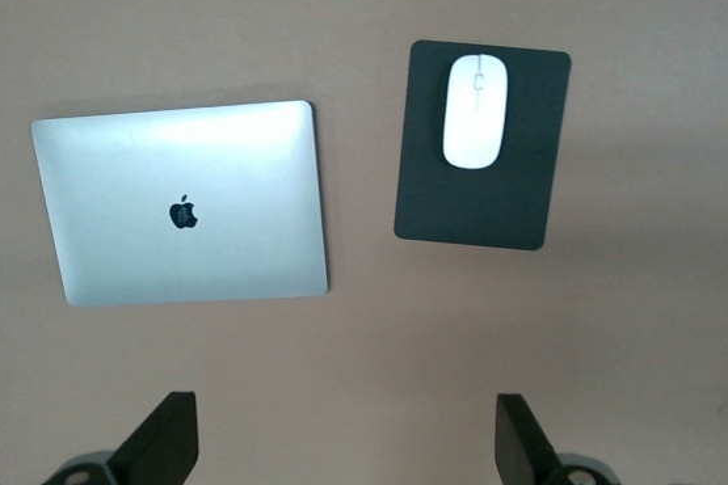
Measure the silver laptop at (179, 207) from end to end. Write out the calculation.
Actual span ≈ 30.9 cm
Edges: (49, 217), (319, 197)
Span in pixels = sqrt((319 - 49)^2 + (217 - 197)^2) = 271 px
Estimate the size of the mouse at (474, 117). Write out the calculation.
Actual span ≈ 11.3 cm
Edges: (470, 167), (480, 54)
Span in pixels = sqrt((480 - 470)^2 + (167 - 54)^2) = 113 px
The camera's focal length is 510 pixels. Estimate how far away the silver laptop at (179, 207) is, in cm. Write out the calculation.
Distance from the camera = focal length * actual span / span in pixels = 510 * 30.9 / 271 = 58.2 cm
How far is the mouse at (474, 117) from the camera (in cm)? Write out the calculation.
Distance from the camera = focal length * actual span / span in pixels = 510 * 11.3 / 113 = 51.0 cm
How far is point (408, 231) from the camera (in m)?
0.560
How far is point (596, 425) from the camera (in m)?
0.602
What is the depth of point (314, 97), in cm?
53.3
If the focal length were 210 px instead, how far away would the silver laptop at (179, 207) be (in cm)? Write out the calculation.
Distance from the camera = focal length * actual span / span in pixels = 210 * 30.9 / 271 = 23.9 cm
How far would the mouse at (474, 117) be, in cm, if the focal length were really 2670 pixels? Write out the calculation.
Distance from the camera = focal length * actual span / span in pixels = 2670 * 11.3 / 113 = 267.0 cm
